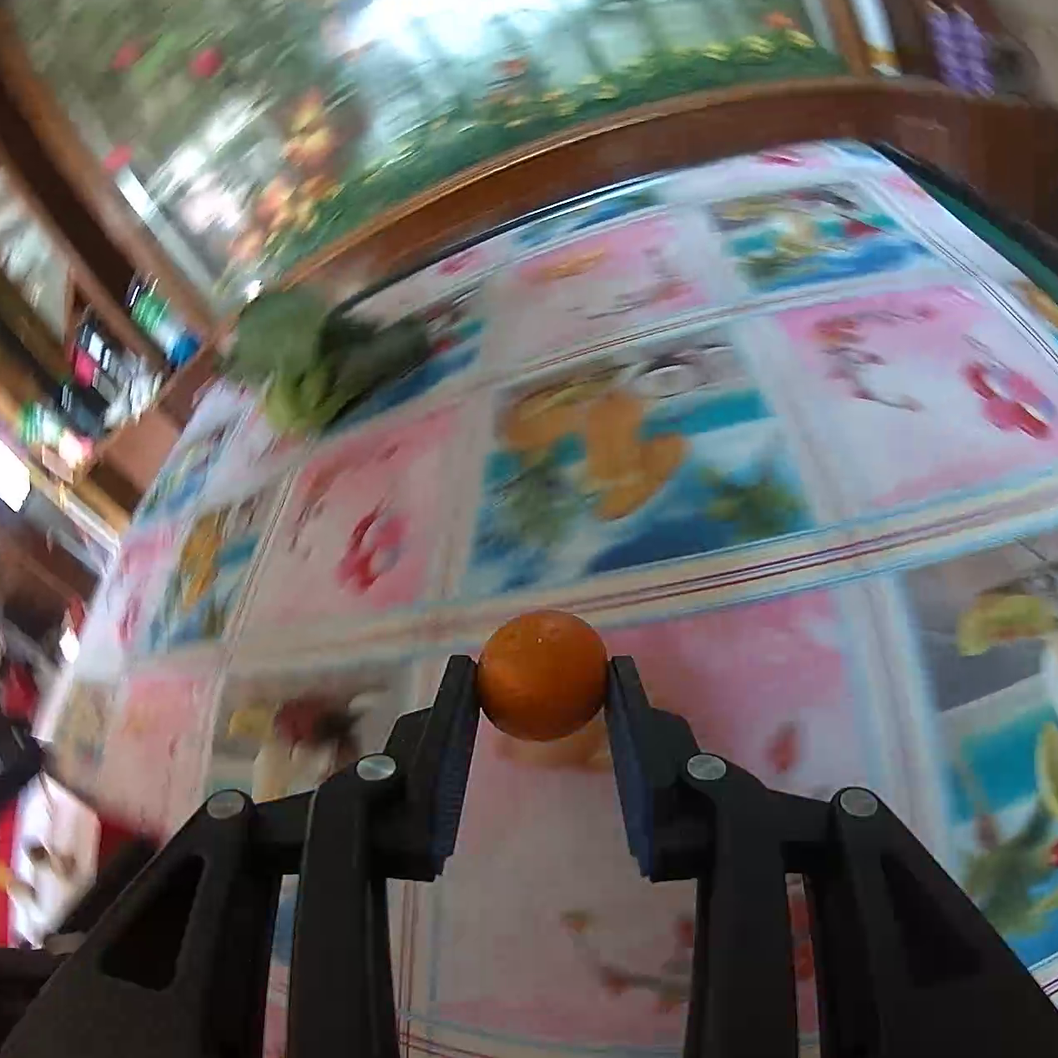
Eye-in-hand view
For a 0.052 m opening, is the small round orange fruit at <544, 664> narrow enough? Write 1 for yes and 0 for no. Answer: 1
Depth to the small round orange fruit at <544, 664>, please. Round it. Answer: The camera is 11 cm from the small round orange fruit at <544, 664>.
